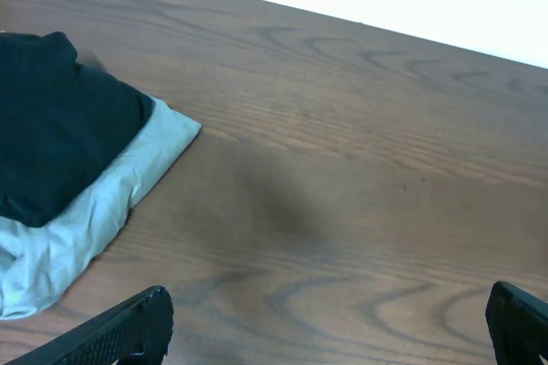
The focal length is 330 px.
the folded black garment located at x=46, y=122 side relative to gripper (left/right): left
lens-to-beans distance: no beans in this image
